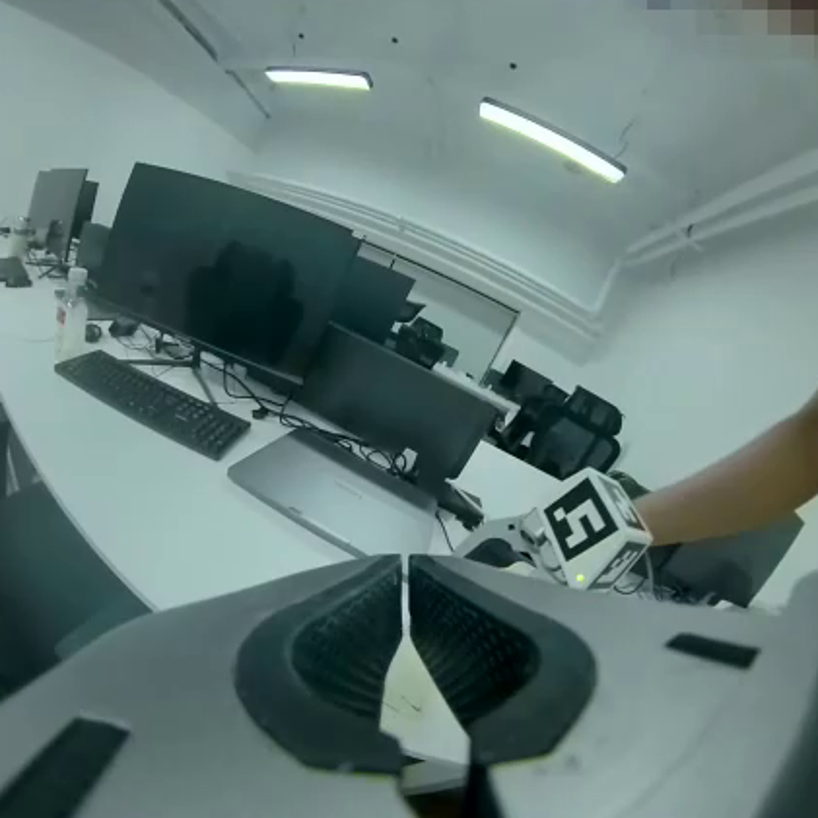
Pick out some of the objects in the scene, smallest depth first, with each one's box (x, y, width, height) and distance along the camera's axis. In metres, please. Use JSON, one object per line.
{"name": "black keyboard", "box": [56, 352, 195, 108], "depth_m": 0.493}
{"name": "silver laptop", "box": [229, 429, 206, 129], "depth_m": 0.511}
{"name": "black computer monitor", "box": [95, 163, 264, 218], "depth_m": 0.560}
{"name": "black computer monitor", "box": [297, 324, 202, 168], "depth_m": 0.740}
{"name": "black computer monitor", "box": [332, 256, 82, 88], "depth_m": 0.862}
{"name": "black office chair", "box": [525, 387, 99, 93], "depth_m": 1.403}
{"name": "black office chair", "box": [394, 319, 51, 50], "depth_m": 2.864}
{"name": "black computer monitor", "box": [495, 359, 59, 47], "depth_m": 3.334}

